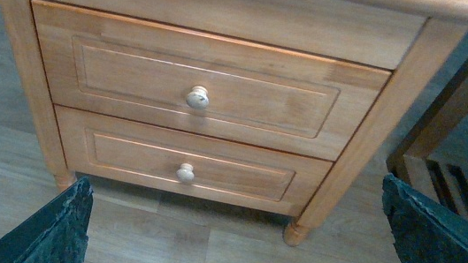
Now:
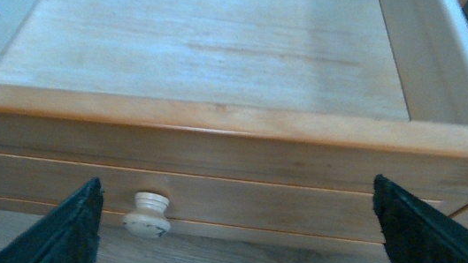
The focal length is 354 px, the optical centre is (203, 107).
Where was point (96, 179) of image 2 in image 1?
on the gripper
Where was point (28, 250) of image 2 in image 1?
on the gripper
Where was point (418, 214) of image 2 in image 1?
on the gripper
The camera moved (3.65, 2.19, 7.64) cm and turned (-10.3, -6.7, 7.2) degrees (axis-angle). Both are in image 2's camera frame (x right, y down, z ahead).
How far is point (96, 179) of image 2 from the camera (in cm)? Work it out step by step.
In image 1: it moves with the camera, so can't triangulate
Depth by eye ≈ 10.0 cm
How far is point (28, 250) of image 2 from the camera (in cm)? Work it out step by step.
In image 1: it moves with the camera, so can't triangulate
Depth by eye ≈ 7.1 cm
